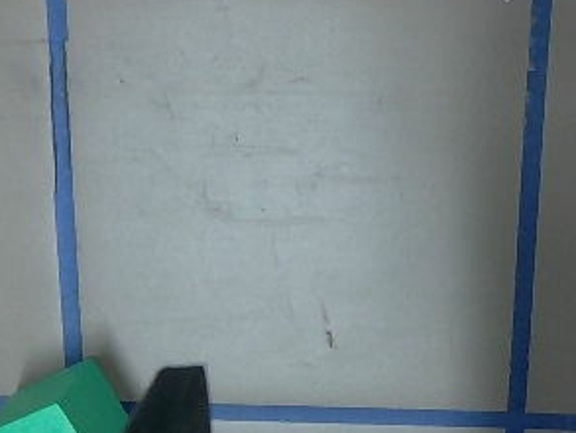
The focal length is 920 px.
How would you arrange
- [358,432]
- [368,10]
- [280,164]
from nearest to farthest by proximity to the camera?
1. [368,10]
2. [280,164]
3. [358,432]

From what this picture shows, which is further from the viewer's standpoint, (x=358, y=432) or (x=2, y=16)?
(x=358, y=432)

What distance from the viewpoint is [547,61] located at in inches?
17.27

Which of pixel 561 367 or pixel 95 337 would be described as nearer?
pixel 561 367

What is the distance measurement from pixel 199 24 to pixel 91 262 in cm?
13.9

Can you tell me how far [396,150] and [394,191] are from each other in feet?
0.071

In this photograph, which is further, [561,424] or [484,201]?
[561,424]

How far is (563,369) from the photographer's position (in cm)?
48.4

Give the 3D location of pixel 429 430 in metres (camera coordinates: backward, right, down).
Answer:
(-0.505, 0.078, 0.117)

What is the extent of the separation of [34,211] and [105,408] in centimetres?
11.0

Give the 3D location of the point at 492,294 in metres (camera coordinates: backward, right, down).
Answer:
(-0.478, 0.107, 0.041)

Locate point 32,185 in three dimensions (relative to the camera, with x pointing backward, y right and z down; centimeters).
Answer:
(-49.6, -13.0, -1.6)

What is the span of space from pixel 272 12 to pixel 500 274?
17.8 cm

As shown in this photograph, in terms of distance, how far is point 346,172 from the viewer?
0.470 meters

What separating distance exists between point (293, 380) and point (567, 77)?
21.7 cm

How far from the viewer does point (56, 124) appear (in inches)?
19.08

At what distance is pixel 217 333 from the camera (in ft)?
1.660

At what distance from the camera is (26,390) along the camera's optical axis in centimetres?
52.0

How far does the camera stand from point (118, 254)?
1.642 ft

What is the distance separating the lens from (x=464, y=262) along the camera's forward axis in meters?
0.475

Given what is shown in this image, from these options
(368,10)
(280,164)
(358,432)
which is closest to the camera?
(368,10)

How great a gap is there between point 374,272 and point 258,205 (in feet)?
0.228

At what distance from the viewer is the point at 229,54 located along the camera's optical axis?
0.461m
